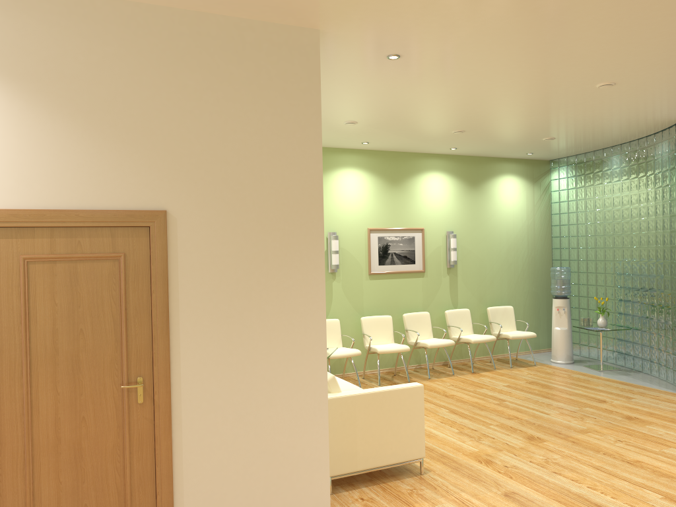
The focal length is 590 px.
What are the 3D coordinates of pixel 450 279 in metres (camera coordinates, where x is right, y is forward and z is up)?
(1.80, 9.37, -0.42)

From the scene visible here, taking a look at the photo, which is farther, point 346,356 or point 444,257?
point 444,257

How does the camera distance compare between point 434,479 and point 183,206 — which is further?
point 434,479

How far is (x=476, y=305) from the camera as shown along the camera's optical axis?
959 cm

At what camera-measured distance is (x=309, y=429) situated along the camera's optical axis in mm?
3909

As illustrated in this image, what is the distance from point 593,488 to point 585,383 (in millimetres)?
3659

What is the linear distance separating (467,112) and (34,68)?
4537mm

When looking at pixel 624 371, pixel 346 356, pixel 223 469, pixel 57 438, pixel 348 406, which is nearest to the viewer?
pixel 57 438

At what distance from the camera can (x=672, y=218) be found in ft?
24.8

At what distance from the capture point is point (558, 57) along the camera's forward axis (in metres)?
4.66

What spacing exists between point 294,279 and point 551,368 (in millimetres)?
6271

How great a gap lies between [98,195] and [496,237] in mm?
7566

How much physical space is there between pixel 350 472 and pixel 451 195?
580 cm

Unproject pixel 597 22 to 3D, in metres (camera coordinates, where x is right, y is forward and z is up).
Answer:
(1.75, 3.94, 1.55)

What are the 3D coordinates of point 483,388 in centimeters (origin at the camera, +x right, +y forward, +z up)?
(191, 769, -177)

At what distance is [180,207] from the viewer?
11.7 feet

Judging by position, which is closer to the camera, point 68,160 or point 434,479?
point 68,160

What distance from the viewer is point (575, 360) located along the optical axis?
30.8 ft

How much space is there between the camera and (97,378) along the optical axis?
3364mm

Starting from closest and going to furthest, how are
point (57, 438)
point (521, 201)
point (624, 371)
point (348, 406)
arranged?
point (57, 438) < point (348, 406) < point (624, 371) < point (521, 201)

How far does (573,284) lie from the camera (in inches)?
388

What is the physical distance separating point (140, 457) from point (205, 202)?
1572 millimetres

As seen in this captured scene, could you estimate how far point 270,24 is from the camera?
3.81 metres
